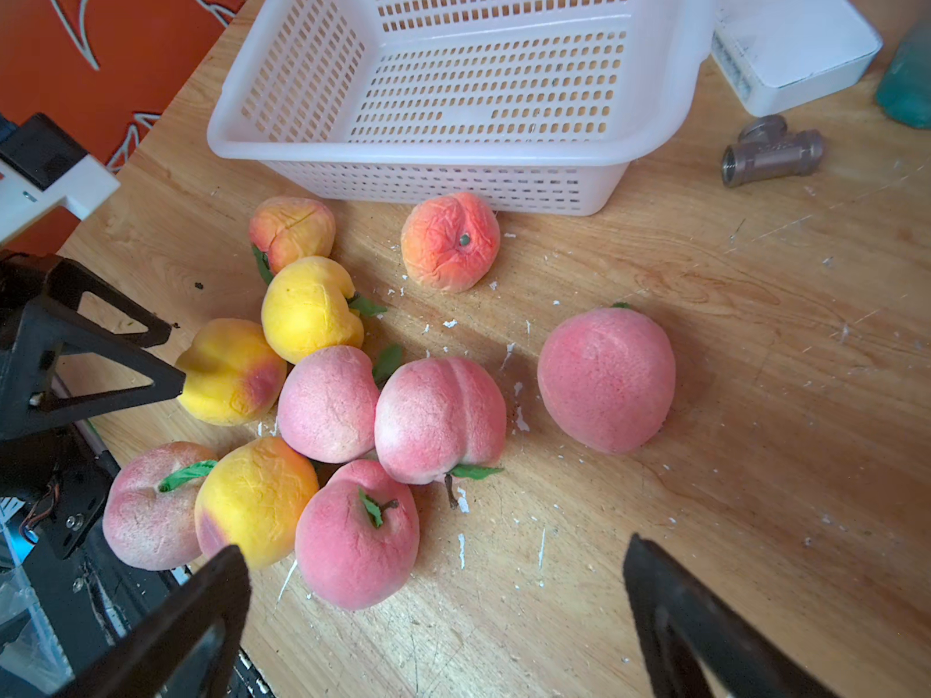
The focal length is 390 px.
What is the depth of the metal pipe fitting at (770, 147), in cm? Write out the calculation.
Physical size ≈ 3.8 cm
Edge pixels: (765, 116), (775, 177)
Size in the image = √((775 − 765)² + (177 − 116)²) = 62 px
Depth = focal length × physical size ÷ size in the image = 390 × 3.8 ÷ 62 = 23.9 cm
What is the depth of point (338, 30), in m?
0.403
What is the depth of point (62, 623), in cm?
33.7
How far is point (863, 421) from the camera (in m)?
0.212
